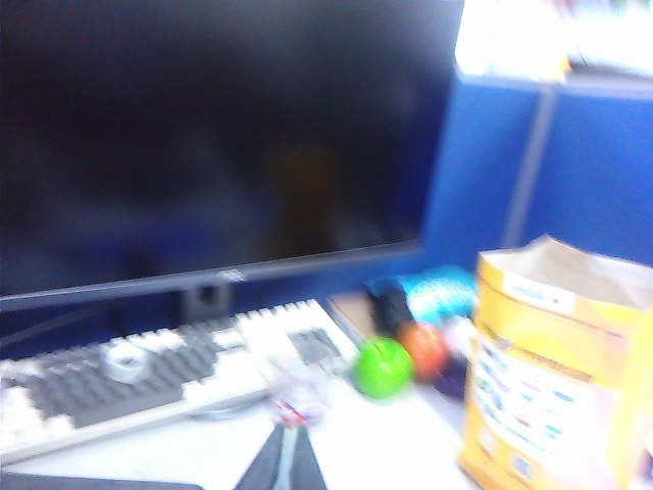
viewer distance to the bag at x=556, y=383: 16 inches.
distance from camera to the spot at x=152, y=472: 20 inches.
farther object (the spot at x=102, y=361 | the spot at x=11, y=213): The spot at x=102, y=361.
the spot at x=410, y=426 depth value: 24 inches.
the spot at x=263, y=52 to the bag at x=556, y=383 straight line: 17 inches.
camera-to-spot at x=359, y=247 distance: 26 inches.
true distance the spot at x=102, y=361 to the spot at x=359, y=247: 14 inches.
